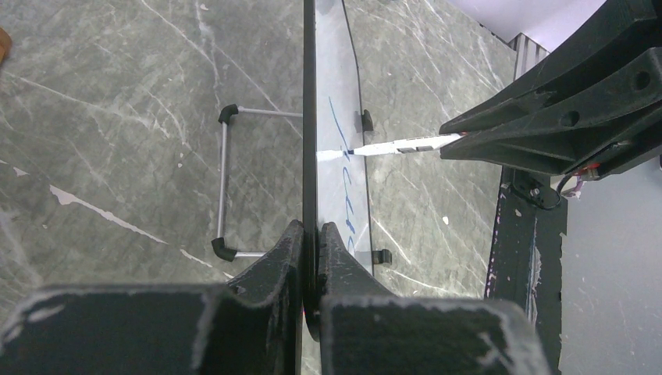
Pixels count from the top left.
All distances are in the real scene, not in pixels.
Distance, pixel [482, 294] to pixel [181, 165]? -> 360 millimetres
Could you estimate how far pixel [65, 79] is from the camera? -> 305 millimetres
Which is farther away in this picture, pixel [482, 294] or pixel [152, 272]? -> pixel [482, 294]
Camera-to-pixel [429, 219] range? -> 405 millimetres
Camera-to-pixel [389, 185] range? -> 400 millimetres
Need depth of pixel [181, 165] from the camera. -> 316 millimetres
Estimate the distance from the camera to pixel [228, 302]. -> 38 millimetres
